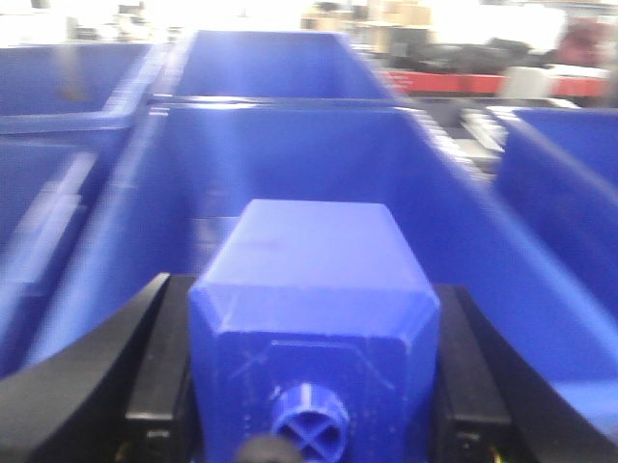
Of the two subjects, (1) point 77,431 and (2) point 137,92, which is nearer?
(1) point 77,431

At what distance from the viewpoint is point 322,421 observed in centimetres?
7.5

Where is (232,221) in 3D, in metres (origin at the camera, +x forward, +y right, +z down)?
(0.693, -0.094, 0.016)

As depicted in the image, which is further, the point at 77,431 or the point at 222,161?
the point at 222,161

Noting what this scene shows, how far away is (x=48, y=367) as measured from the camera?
0.07 meters

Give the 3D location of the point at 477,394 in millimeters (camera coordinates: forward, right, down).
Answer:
(75, 28, 29)

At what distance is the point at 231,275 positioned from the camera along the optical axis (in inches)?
3.27

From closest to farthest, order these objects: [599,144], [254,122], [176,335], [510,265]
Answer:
[176,335] < [510,265] < [254,122] < [599,144]

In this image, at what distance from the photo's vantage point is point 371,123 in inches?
25.61

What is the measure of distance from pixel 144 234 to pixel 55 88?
49.9 cm

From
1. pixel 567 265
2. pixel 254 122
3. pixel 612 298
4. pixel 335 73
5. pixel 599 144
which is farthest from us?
pixel 335 73

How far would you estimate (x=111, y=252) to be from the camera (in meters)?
0.36

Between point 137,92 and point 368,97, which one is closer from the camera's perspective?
point 137,92

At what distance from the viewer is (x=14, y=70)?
31.54 inches

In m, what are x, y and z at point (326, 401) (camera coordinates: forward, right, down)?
(0.075, 0.005, 0.030)

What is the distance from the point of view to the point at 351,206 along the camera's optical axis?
12.5 centimetres

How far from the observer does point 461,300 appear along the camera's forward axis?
0.10 metres

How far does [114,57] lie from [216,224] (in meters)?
0.36

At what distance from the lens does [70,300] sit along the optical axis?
12.07 inches

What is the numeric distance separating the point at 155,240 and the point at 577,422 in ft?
1.54

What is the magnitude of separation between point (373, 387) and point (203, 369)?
0.03 metres

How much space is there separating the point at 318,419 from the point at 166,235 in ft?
1.65

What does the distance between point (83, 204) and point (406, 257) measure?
0.43 m
